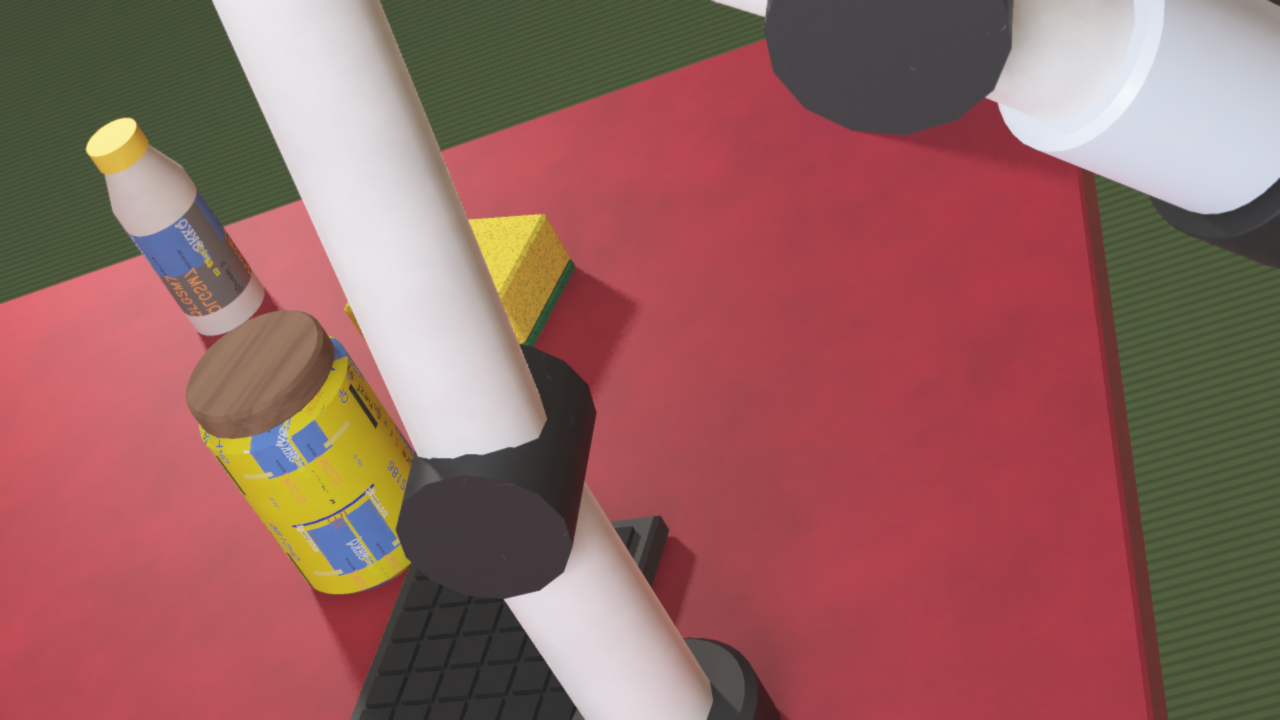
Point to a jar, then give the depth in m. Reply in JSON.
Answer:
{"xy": [306, 447], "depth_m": 1.330}

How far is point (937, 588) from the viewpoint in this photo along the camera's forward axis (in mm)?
1231

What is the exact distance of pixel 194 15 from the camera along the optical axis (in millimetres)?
3728

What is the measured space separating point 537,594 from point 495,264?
0.384 metres

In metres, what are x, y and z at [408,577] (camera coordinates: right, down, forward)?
(-0.108, 0.102, 1.363)

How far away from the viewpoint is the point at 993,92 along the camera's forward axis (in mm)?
828

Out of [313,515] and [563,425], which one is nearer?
[563,425]

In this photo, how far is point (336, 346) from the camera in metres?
1.356

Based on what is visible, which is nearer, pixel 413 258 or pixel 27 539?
pixel 413 258

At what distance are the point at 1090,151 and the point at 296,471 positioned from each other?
582 millimetres

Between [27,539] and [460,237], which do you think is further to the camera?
[27,539]

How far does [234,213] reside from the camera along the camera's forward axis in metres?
3.331

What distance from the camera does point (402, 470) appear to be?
1373 millimetres

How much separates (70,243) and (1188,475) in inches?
61.19

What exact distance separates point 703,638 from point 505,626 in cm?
12.0

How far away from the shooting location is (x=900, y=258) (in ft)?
4.603

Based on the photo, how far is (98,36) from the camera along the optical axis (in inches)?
149.60

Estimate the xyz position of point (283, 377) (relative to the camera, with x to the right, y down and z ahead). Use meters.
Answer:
(-0.162, 0.008, 1.324)
